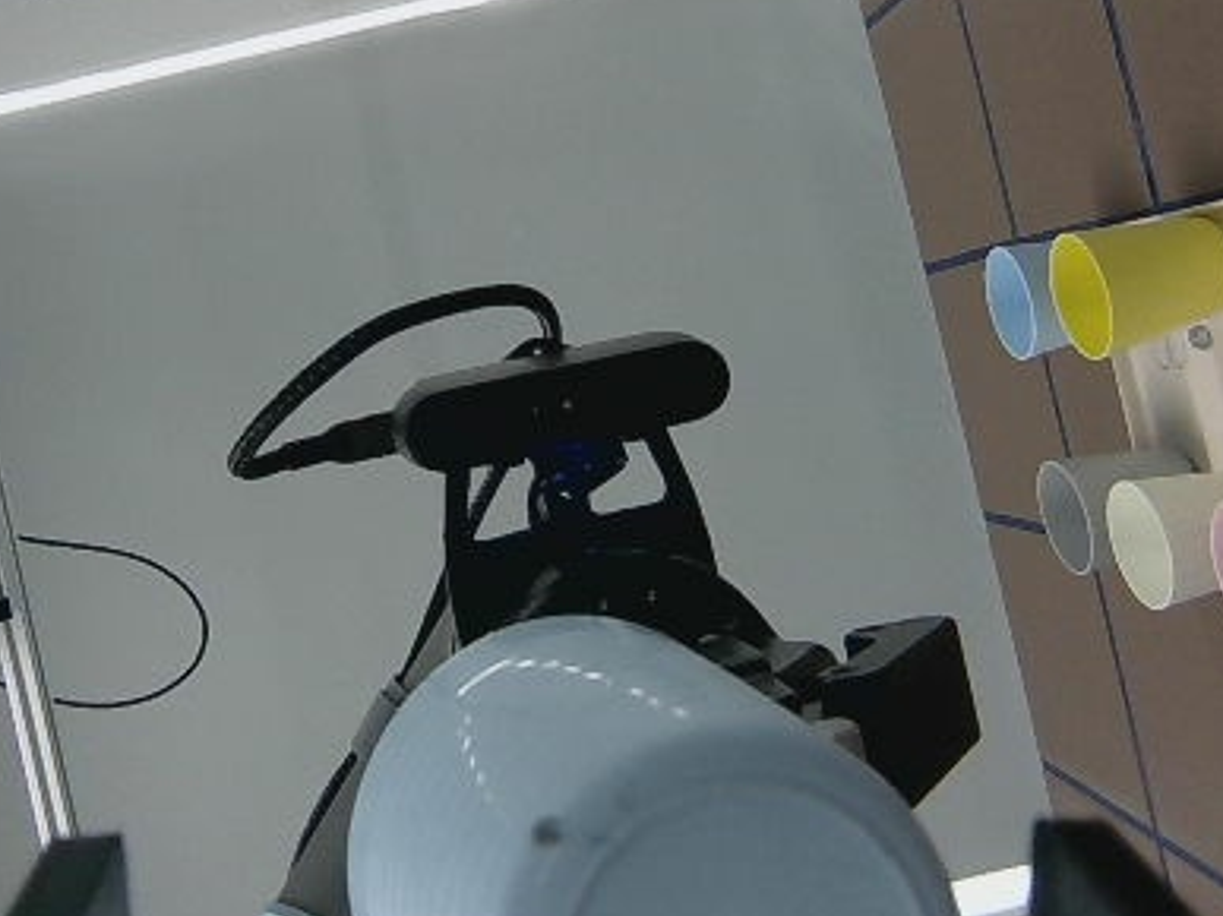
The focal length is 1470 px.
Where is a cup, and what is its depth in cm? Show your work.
Pixel: (1139, 282)
Endpoints: (1125, 224), (1166, 330)
Span in pixels = √((1166 − 1125)² + (330 − 224)²) = 114 px
Real span ≈ 6.5 cm
Distance from the camera = focal length × real span ÷ span in pixels = 1470 × 6.5 ÷ 114 = 83.8 cm
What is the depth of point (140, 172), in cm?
247.2
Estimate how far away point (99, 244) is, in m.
2.473
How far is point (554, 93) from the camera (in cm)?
245.8
